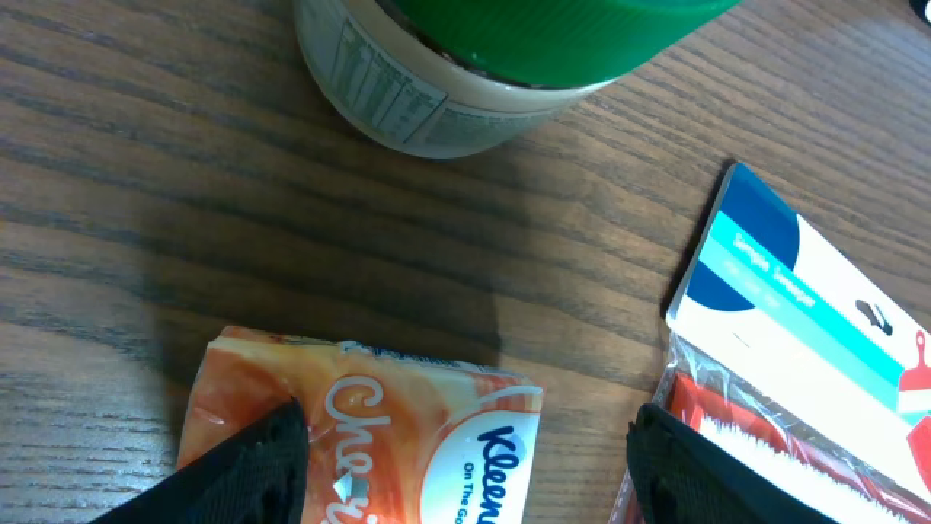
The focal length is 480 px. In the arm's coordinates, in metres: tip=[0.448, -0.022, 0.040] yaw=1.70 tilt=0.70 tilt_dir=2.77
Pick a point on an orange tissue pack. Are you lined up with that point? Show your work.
Orange tissue pack: pixel (415, 437)
Going straight down, the gripper lands at: (454, 424)
Error right in the picture ≈ -0.008 m
Error up in the picture ≈ -0.002 m
Picture right, in the arm's axes = (cos(yaw), sin(yaw)) = (cos(1.70), sin(1.70)) = (-0.129, 0.992)
Picture up, in the arm's axes = (-sin(yaw), cos(yaw)) = (-0.992, -0.129)
Move = error right · picture right + error up · picture up = -0.008 · (-0.129, 0.992) + (-0.002) · (-0.992, -0.129) = (0.003, -0.008) m
New position = tip + move = (0.448, -0.022) + (0.003, -0.008) = (0.451, -0.030) m
Length of the move = √(0.003² + (-0.008)²) = 0.009 m
Lined up (within 0.02 m)? 0.009 < 0.02, so yes
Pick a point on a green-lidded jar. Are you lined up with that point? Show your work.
Green-lidded jar: pixel (437, 73)
Going straight down, the gripper lands at: (454, 424)
Error right in the picture ≈ -0.016 m
Error up in the picture ≈ 0.060 m
Picture right, in the arm's axes = (cos(yaw), sin(yaw)) = (cos(1.70), sin(1.70)) = (-0.129, 0.992)
Picture up, in the arm's axes = (-sin(yaw), cos(yaw)) = (-0.992, -0.129)
Move = error right · picture right + error up · picture up = -0.016 · (-0.129, 0.992) + 0.060 · (-0.992, -0.129) = (-0.057, -0.024) m
New position = tip + move = (0.448, -0.022) + (-0.057, -0.024) = (0.391, -0.046) m
Length of the move = √((-0.057)² + (-0.024)²) = 0.062 m
Lined up (within 0.02 m)? 0.062 ≥ 0.02, so no
